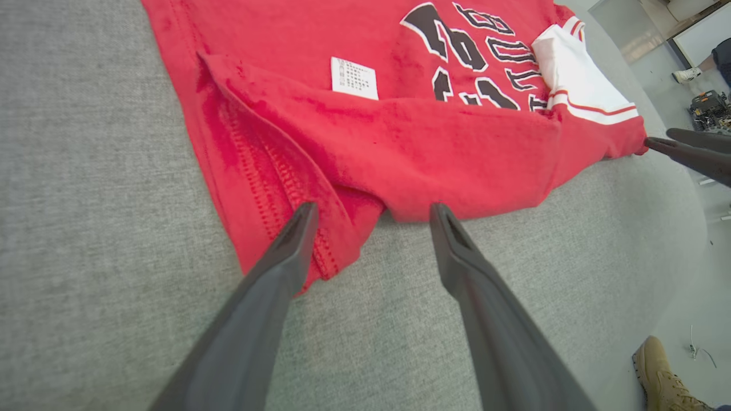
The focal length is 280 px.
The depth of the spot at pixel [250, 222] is 11 cm.
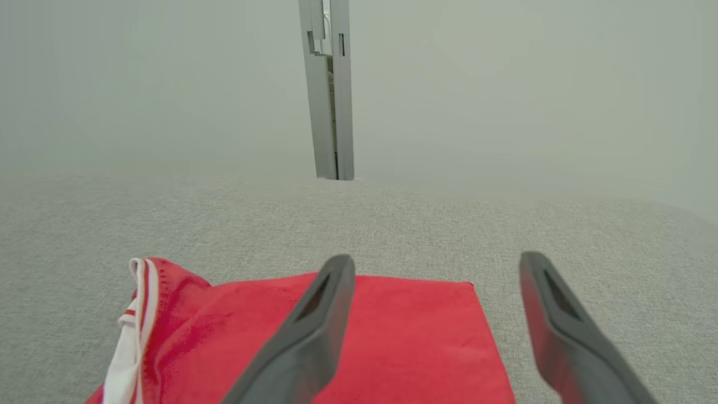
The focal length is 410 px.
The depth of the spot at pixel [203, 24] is 76 cm.
